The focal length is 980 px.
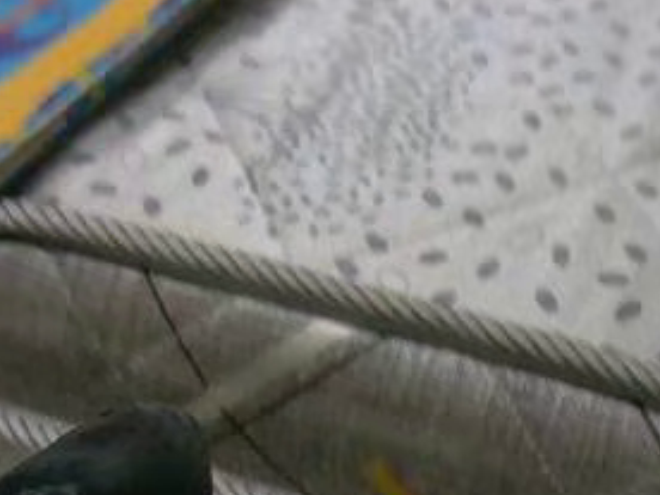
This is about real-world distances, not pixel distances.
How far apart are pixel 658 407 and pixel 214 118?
0.573 ft

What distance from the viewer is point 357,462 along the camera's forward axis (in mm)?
277

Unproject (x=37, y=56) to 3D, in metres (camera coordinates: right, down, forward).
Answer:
(-0.093, -0.060, 0.339)

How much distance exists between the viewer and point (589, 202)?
0.29 meters

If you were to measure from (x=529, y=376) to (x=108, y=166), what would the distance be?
15.2 cm

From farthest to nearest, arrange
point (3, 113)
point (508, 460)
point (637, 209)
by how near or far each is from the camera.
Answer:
1. point (3, 113)
2. point (637, 209)
3. point (508, 460)

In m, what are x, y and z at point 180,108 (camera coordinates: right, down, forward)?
(-0.048, -0.045, 0.341)

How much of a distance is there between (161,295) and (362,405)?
0.07 metres

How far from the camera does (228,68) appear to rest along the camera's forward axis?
0.35m

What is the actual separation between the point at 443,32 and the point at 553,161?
0.08 m

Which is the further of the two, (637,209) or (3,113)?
(3,113)

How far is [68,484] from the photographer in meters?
0.07

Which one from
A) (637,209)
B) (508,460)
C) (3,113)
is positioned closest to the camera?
(508,460)

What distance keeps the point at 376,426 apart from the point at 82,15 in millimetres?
176

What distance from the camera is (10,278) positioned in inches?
12.03

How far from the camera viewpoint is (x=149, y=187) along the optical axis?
0.32 meters

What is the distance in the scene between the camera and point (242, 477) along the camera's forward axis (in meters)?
0.30

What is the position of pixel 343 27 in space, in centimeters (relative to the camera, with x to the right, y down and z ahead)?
(0.6, -7.8, 36.6)

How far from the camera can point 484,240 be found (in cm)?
28.7

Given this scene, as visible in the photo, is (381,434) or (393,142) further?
(393,142)

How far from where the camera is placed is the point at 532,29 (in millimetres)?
356

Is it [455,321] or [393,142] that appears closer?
[455,321]

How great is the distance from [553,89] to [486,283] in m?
0.09
